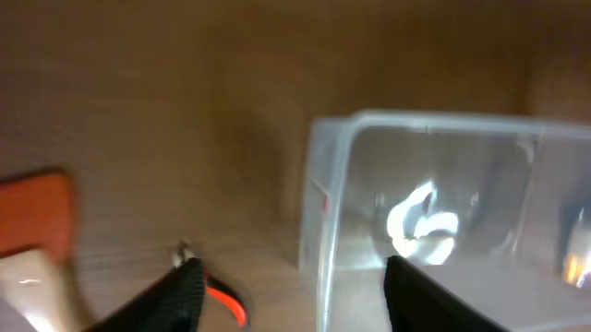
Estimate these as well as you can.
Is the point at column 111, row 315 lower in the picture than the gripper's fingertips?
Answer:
yes
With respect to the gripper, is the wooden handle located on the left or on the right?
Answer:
left
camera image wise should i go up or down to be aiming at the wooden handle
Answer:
down
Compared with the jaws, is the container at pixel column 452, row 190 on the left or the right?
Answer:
right
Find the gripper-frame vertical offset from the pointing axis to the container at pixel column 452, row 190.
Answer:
10.2 cm down
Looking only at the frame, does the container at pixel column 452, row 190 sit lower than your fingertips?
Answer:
no
